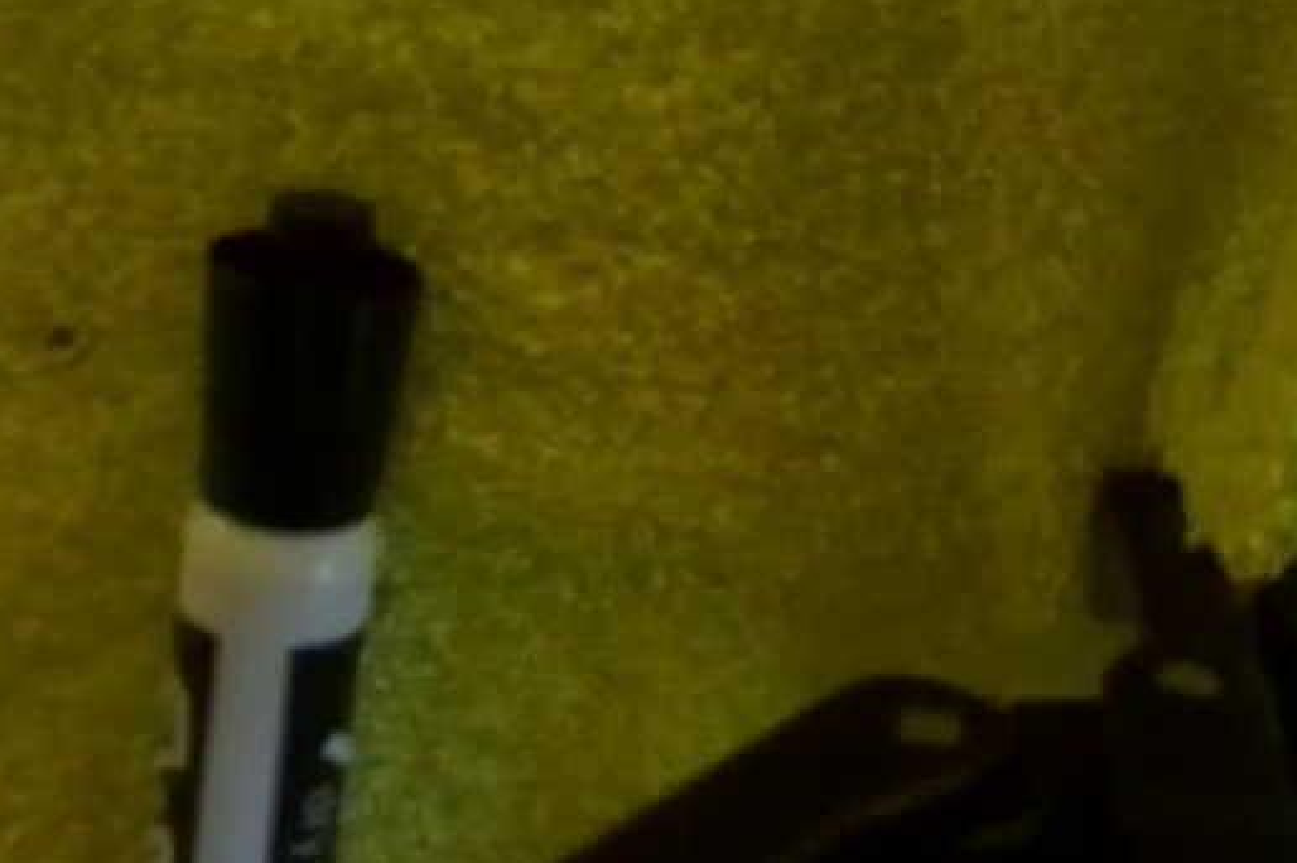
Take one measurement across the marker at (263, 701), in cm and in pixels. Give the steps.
Actual size ≈ 1.6 cm
Opposite edges: (172, 692), (353, 711)
Size in the image = sqrt((353 - 172)^2 + (711 - 692)^2) = 182 px
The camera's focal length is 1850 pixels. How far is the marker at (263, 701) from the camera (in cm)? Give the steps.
Depth = focal length * actual size / size in the image = 1850 * 1.6 / 182 = 16.3 cm
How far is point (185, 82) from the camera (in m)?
0.17
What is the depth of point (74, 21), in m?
0.16
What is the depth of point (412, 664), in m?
0.18
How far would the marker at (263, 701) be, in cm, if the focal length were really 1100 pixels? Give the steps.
Depth = focal length * actual size / size in the image = 1100 * 1.6 / 182 = 9.7 cm
